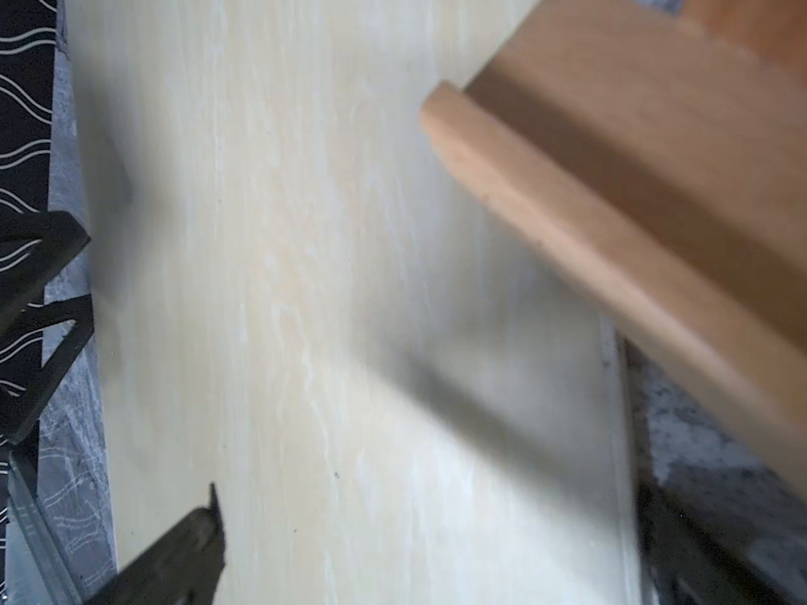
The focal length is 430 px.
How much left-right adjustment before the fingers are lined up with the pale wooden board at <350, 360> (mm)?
28 millimeters to the left or so.
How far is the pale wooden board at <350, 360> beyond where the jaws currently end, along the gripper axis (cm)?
About 5.0 centimeters.
